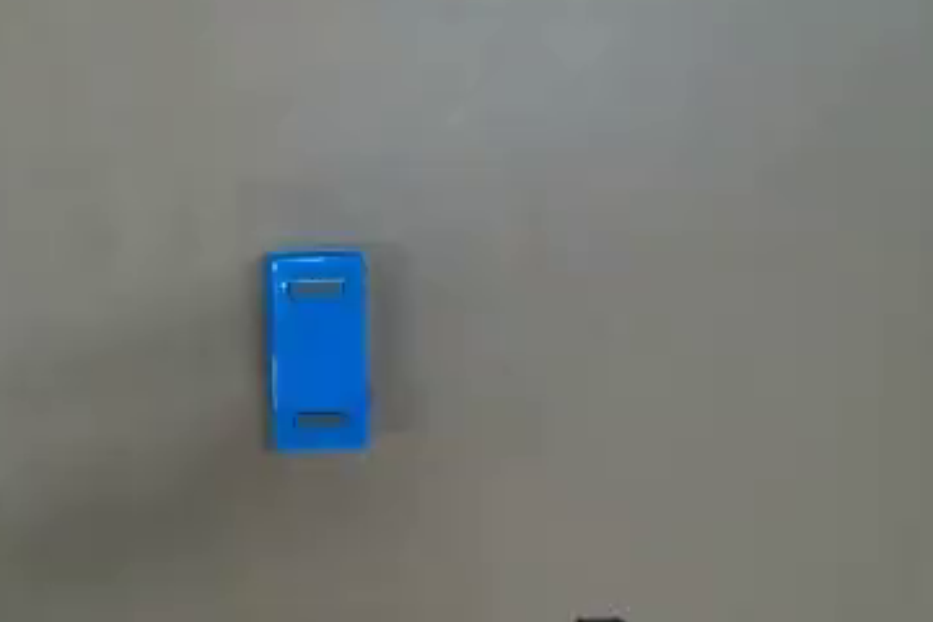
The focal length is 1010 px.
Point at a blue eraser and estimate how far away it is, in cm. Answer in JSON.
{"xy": [314, 286], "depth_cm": 53.7}
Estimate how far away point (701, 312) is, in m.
0.57
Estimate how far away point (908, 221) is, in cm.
56.1
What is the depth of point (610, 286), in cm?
56.8
